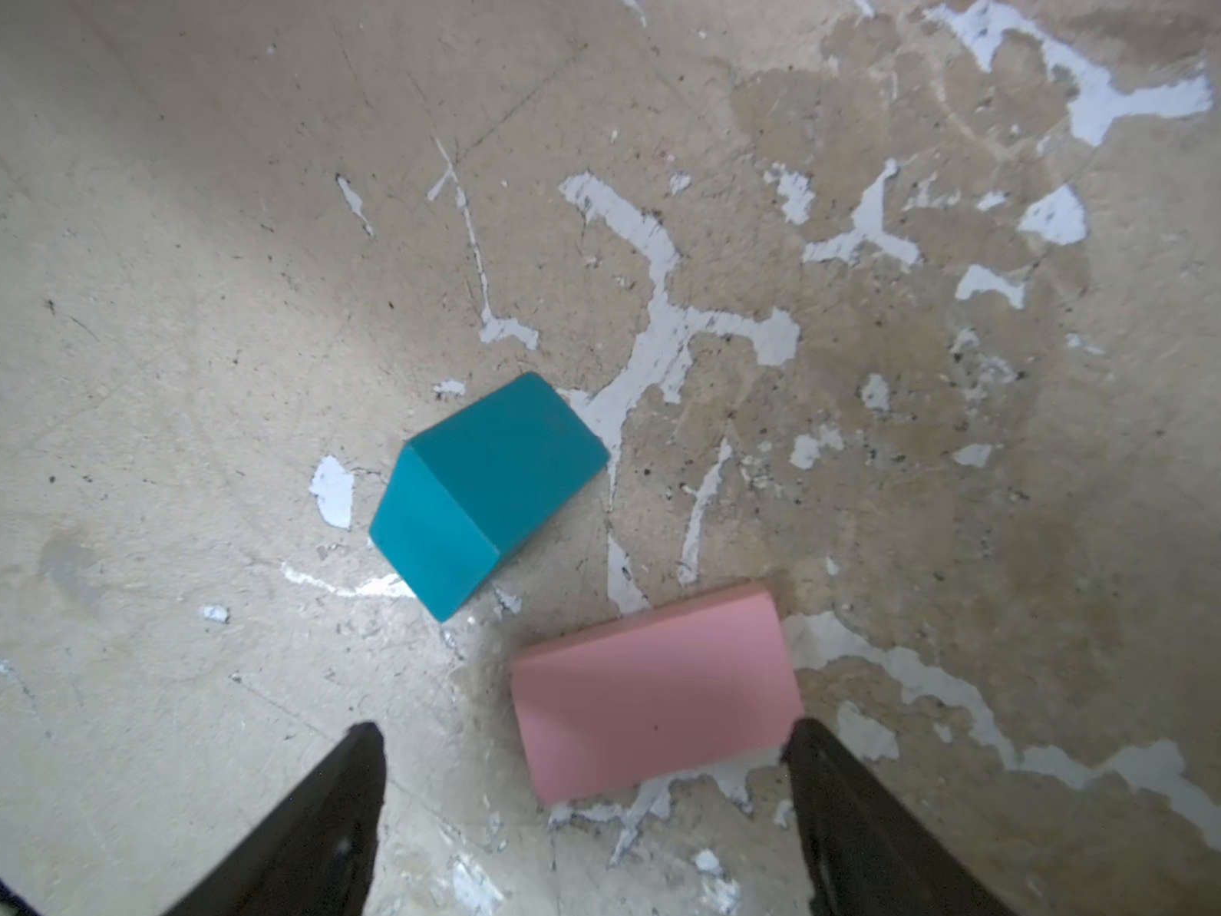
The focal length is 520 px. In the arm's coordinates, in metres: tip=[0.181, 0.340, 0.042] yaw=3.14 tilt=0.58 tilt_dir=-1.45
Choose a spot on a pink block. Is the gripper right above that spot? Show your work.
Pink block: at (663, 692)
Going straight down, the gripper lands at: (583, 715)
Gap right in the image ≈ 0.018 m
Gap up in the image ≈ 0.005 m
Image right, in the arm's axes = (cos(yaw), sin(yaw)) = (cos(3.14), sin(3.14)) = (-1.000, 0.002)
Image up, in the arm's axes = (-sin(yaw), cos(yaw)) = (-0.002, -1.000)
Move = gap right × image right + gap up × image up = 0.018 × (-1.000, 0.002) + 0.005 × (-0.002, -1.000) = (-0.018, -0.005) m
Target = tip + move = (0.181, 0.340) + (-0.018, -0.005) = (0.163, 0.335) m
Distance to move = √((-0.018)² + (-0.005)²) = 0.019 m
Lined up (within 0.02 m)? 0.019 < 0.02, so yes
